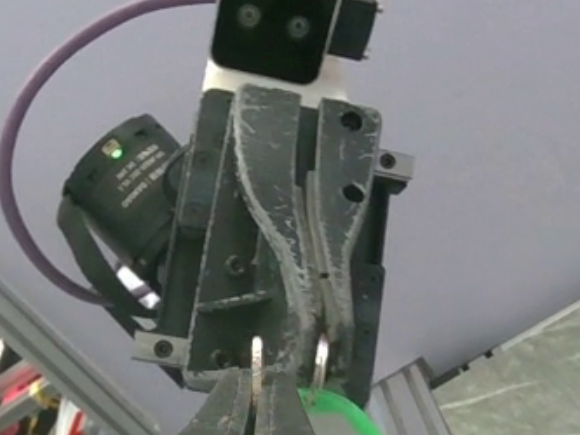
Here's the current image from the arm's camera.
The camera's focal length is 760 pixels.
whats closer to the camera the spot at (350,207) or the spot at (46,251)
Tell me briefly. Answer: I'd say the spot at (350,207).
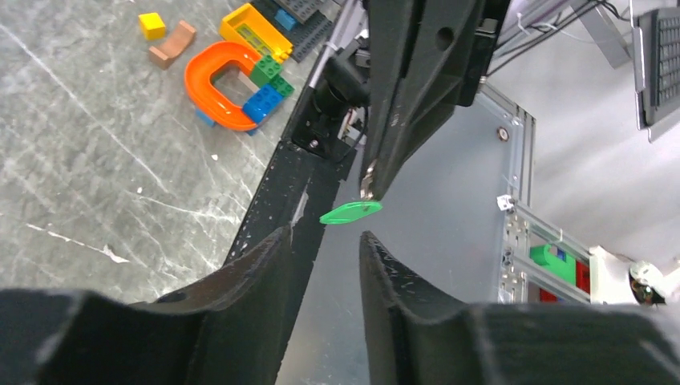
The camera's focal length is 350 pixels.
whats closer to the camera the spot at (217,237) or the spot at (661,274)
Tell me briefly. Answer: I'd say the spot at (217,237).
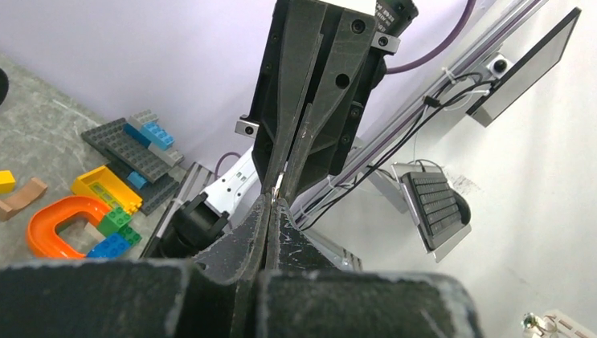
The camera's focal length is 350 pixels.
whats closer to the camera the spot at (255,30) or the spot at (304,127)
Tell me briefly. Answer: I'd say the spot at (304,127).
